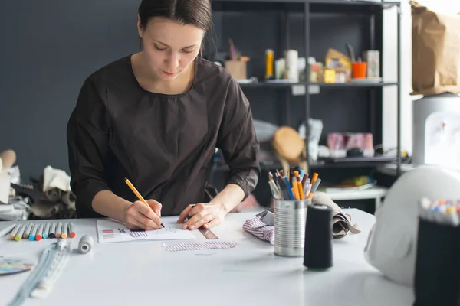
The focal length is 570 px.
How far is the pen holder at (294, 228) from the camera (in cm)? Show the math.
Edges: (292, 200), (292, 256)
Actual size parallel to the image plane ≈ 12.6 cm
Size in the image = 256 - 200 = 56 px
Depth = focal length * actual size / size in the image = 570 * 12.6 / 56 = 128.2 cm
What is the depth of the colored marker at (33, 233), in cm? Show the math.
Edges: (34, 223), (31, 240)
Actual size parallel to the image plane ≈ 4.5 cm
Size in the image = sqrt((34 - 31)^2 + (240 - 223)^2) = 17 px
Depth = focal length * actual size / size in the image = 570 * 4.5 / 17 = 150.9 cm
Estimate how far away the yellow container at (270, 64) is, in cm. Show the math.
Edges: (269, 49), (269, 79)
Actual size parallel to the image plane ≈ 20.7 cm
Size in the image = 79 - 49 = 30 px
Depth = focal length * actual size / size in the image = 570 * 20.7 / 30 = 393.3 cm
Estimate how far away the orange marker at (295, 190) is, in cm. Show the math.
Edges: (293, 177), (297, 200)
Actual size parallel to the image plane ≈ 5.2 cm
Size in the image = sqrt((297 - 293)^2 + (200 - 177)^2) = 23 px
Depth = focal length * actual size / size in the image = 570 * 5.2 / 23 = 128.9 cm
